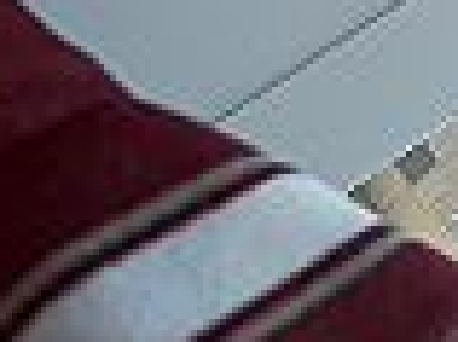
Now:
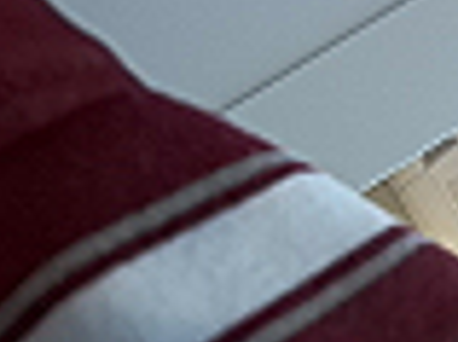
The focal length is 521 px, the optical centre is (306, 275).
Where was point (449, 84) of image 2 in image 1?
[394, 110]
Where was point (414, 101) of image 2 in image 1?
[363, 127]
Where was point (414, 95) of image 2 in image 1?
[363, 122]
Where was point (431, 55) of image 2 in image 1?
[377, 85]
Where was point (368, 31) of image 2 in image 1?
[317, 66]
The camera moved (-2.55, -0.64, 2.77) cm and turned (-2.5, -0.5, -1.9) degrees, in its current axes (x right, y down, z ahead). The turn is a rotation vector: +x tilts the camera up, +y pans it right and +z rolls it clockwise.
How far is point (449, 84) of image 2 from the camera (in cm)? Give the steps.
Match in image 1: (394, 110)
Lens distortion: small
Corrected for the turn = (394, 110) rotated by (2.5, 0.5, 1.9) degrees = (406, 87)
Shift in x = 406 - 449 = -43 px
Pixels from centre = 406 - 306 = 100 px
Depth = (focal length · move right - pixels from centre · move ahead) / shift = (521 · (-2.55) - 100 · 2.77) / (-43) = (-1328.55 - 277) / (-43) = -1605.55 / (-43) = 37.3 cm
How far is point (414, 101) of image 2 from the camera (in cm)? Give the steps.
Match in image 1: (363, 127)
Lens distortion: small
Corrected for the turn = (363, 127) rotated by (2.5, 0.5, 1.9) degrees = (374, 104)
Shift in x = 374 - 414 = -40 px
Pixels from centre = 374 - 306 = 68 px
Depth = (focal length · move right - pixels from centre · move ahead) / shift = (521 · (-2.55) - 68 · 2.77) / (-40) = (-1328.55 - 188.36) / (-40) = -1516.91 / (-40) = 37.9 cm
